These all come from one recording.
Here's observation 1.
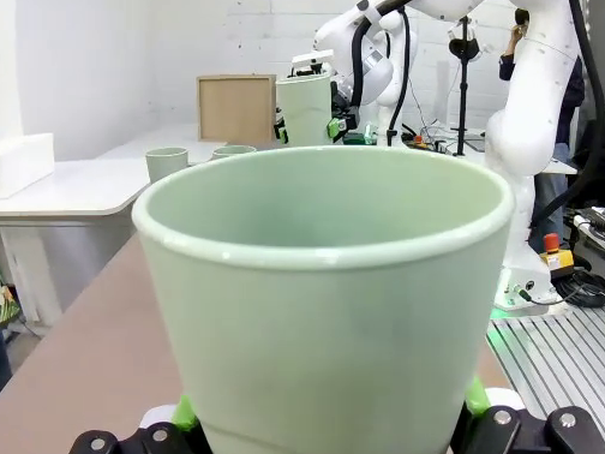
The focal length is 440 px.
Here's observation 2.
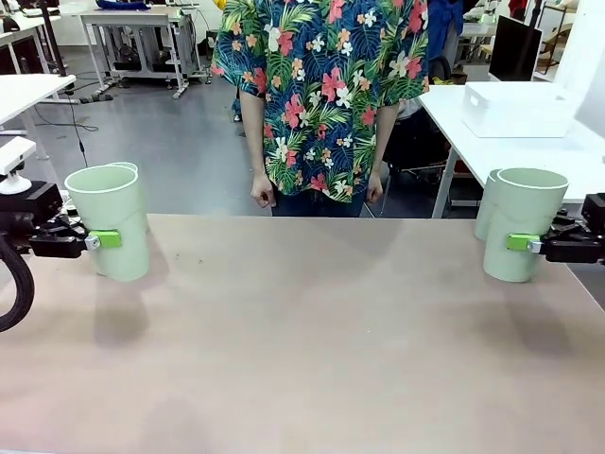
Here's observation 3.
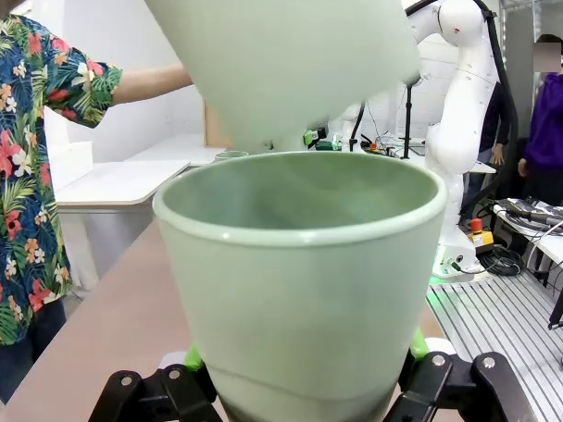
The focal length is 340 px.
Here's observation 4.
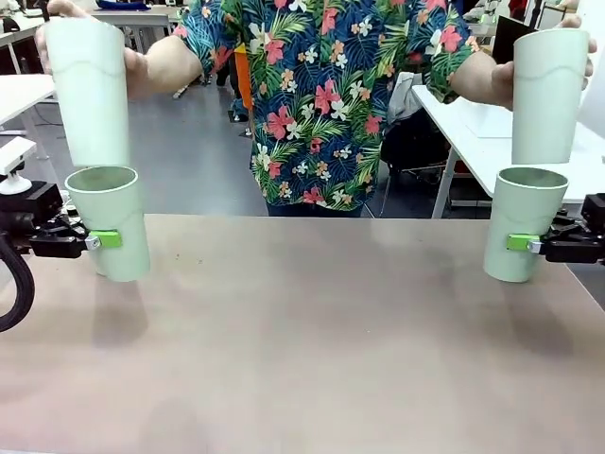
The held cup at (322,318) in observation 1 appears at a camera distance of 6.1 centimetres.
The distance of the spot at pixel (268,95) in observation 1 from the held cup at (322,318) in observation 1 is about 228.4 centimetres.
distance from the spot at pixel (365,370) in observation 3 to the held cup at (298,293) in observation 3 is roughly 3.4 centimetres
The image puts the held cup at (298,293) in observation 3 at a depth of 6.4 centimetres.
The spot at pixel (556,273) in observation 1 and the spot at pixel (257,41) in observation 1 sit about 315.7 centimetres from each other.
